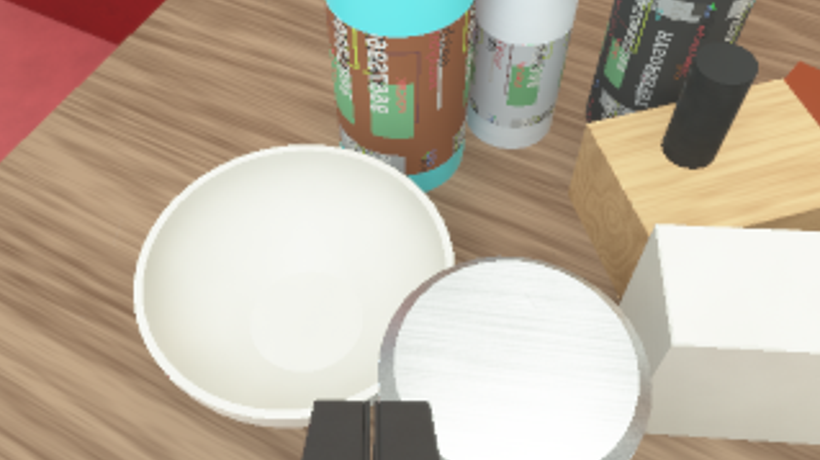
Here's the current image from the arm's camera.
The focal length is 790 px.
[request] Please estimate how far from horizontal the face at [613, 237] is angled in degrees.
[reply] 90°
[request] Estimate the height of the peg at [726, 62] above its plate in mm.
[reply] 46 mm
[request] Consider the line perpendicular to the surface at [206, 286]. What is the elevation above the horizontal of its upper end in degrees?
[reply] 50°
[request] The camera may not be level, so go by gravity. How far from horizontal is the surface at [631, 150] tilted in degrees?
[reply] 0°
